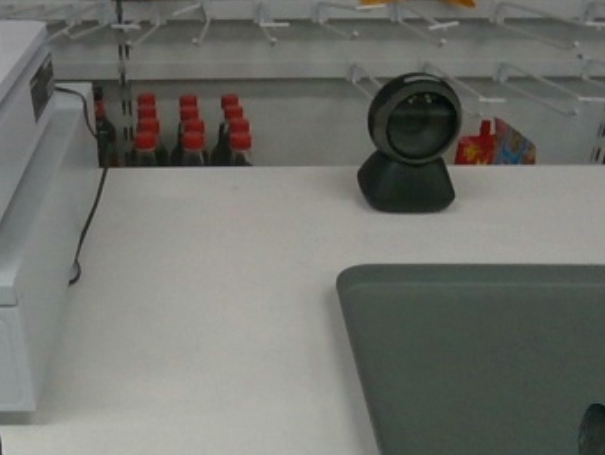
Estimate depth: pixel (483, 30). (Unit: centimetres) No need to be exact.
128 cm

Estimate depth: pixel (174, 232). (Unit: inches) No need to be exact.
27 in

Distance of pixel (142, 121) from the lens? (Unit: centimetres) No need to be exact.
109 cm

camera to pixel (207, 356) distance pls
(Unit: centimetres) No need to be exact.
52 cm

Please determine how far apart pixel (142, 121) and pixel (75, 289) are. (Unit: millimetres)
548 mm

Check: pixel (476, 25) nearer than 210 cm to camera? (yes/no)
yes

